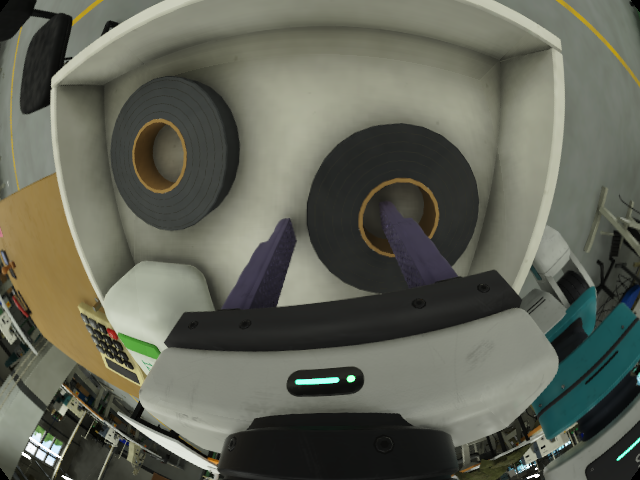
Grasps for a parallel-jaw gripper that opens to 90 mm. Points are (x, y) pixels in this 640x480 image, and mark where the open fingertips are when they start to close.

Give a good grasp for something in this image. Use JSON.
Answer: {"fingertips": [[165, 72], [169, 135]]}

